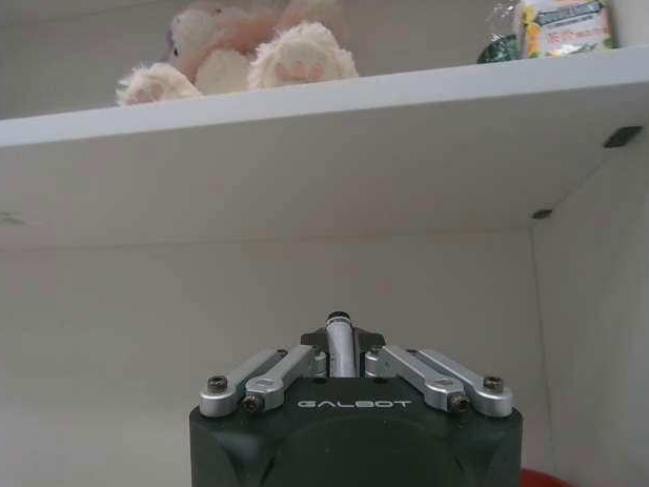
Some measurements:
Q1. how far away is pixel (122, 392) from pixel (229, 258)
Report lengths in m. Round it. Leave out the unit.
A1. 0.20

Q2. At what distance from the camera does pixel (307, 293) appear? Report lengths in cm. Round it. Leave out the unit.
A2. 43

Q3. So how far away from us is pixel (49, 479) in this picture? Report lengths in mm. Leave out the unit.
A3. 453

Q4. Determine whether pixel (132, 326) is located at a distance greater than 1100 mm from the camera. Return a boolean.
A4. False

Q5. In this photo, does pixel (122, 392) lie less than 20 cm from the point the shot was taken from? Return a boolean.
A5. False

